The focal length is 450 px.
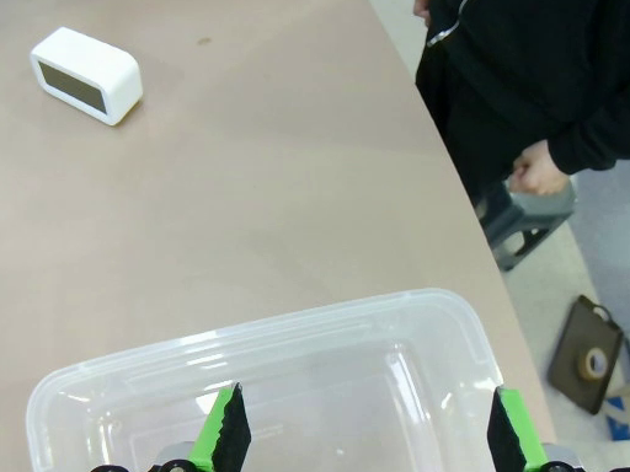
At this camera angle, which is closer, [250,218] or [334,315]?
[334,315]

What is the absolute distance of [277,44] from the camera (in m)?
0.52

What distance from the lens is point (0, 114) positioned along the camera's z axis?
0.43 meters

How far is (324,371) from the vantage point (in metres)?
0.38

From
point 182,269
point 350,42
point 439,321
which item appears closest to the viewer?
point 439,321

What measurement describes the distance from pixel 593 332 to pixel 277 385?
150.9 centimetres

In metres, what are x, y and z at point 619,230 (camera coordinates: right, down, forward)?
(1.368, -0.048, 1.687)

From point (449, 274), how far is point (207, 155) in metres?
0.27

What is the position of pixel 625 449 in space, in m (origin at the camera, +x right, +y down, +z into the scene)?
(1.170, 0.792, 1.251)

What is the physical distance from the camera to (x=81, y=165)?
41.8 centimetres

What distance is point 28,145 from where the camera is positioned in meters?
0.42

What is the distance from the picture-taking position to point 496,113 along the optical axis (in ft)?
1.95

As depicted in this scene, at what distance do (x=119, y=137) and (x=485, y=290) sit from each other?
415mm

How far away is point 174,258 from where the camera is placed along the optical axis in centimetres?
39.5

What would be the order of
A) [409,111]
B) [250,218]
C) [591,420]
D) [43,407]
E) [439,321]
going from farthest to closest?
[591,420] → [409,111] → [250,218] → [439,321] → [43,407]

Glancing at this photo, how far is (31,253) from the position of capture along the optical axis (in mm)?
374

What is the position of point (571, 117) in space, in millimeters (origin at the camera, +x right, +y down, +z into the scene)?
(347, -169, 527)

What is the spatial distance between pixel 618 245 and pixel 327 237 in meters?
1.80

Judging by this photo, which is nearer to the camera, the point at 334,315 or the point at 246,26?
the point at 334,315

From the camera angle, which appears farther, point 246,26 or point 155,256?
point 246,26

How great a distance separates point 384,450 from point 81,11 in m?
0.65

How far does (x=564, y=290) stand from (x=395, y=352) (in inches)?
54.88

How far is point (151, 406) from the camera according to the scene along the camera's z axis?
33.9 centimetres
